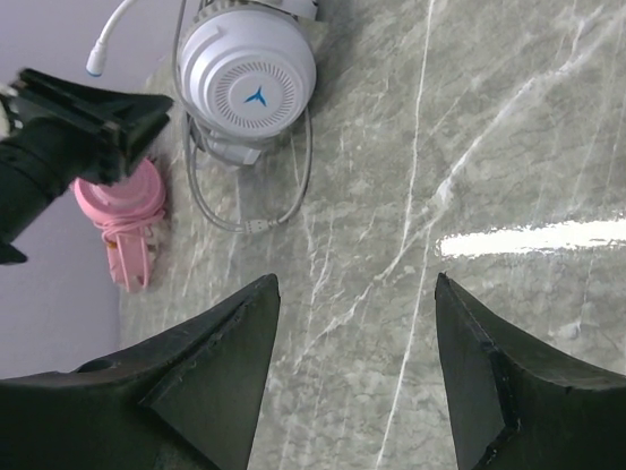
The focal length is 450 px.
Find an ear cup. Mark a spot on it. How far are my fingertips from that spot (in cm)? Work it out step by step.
Where the fingertips would meet: at (354, 286), depth ~ 14.9 cm
Ear cup: at (247, 68), depth ~ 30.5 cm
Forward = object depth - fingertip depth = 30.5 - 14.9 = 15.6 cm
Right of the fingertips ~ -8.0 cm
Down from the fingertips ~ -13.0 cm
Total distance = sqrt(forward**2 + right**2 + down**2) = sqrt(15.6**2 + (-8.0)**2 + (-13.0)**2) = 21.8 cm
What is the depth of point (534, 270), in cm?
22.9
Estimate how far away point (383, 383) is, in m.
0.308
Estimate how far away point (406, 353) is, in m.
0.292
